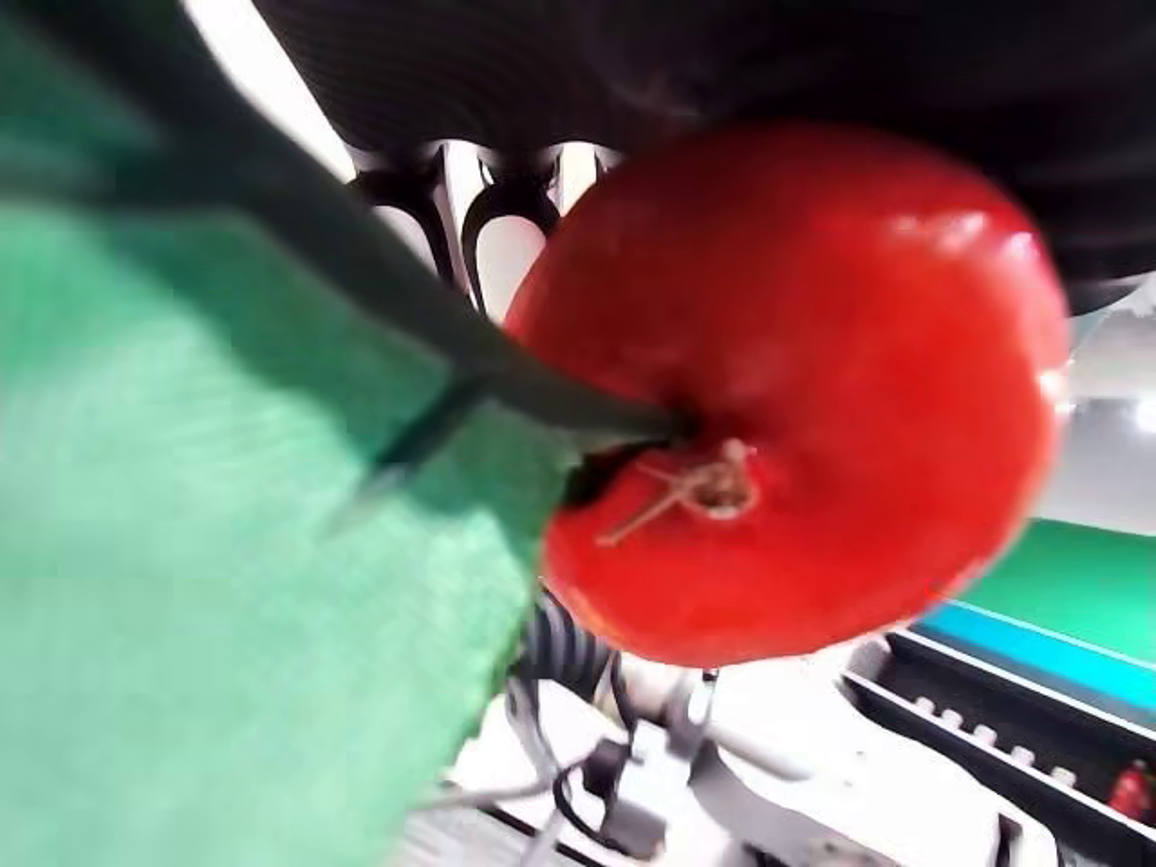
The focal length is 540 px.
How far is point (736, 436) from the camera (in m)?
0.06
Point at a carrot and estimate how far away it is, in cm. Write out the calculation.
Location: (813, 362)
Opposite edges: (759, 127), (833, 644)
Span in the image = sqrt((833 - 759)**2 + (644 - 127)**2) = 522 px
Physical span ~ 5.8 cm
Distance from the camera = focal length * physical span / span in the image = 540 * 5.8 / 522 = 6.0 cm
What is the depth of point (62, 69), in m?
0.04
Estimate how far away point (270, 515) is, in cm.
4.7
